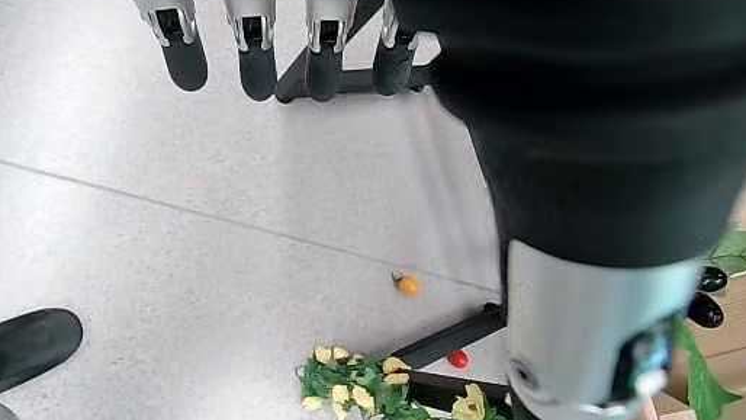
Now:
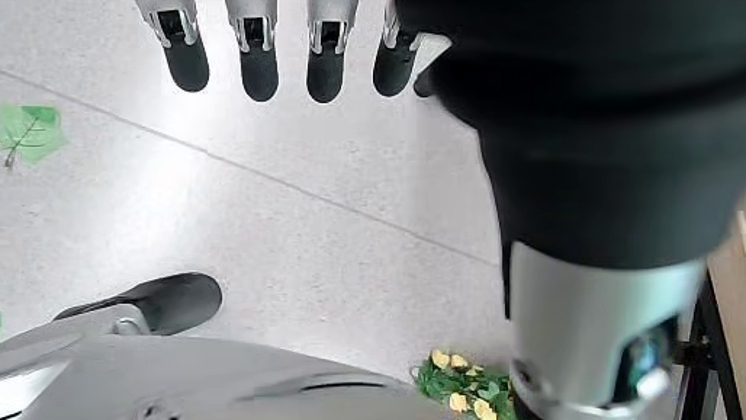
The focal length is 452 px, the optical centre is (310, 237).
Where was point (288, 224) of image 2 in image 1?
[154, 242]
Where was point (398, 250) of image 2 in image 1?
[274, 255]
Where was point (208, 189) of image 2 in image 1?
[57, 214]
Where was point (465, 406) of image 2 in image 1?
[347, 395]
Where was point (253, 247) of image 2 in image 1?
[116, 271]
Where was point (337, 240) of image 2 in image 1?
[209, 252]
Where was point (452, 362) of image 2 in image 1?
[334, 355]
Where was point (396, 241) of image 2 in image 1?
[271, 247]
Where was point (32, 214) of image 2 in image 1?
out of view
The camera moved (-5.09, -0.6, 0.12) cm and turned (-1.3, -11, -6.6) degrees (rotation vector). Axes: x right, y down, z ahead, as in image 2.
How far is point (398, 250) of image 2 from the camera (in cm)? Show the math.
Same point in image 1: (274, 255)
Lens distortion: small
Corrected for the turn = (274, 255) rotated by (1.3, 11, 6.6) degrees = (360, 246)
Shift in x = 360 - 398 = -38 px
Pixels from centre = 360 - 310 = 50 px
Depth = (focal length × move right - pixels from centre × move ahead) / shift = (452 × (-5.09) - 50 × 0.12) / (-38) = (-2300.68 - 6) / (-38) = -2306.68 / (-38) = 60.7 cm
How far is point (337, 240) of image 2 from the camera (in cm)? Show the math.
Same point in image 1: (209, 252)
Lens distortion: small
Corrected for the turn = (209, 252) rotated by (1.3, 11, 6.6) degrees = (297, 235)
Shift in x = 297 - 337 = -40 px
Pixels from centre = 297 - 310 = -13 px
Depth = (focal length × move right - pixels from centre × move ahead) / shift = (452 × (-5.09) - (-13) × 0.12) / (-40) = (-2300.68 - (-1.56)) / (-40) = -2299.12 / (-40) = 57.5 cm
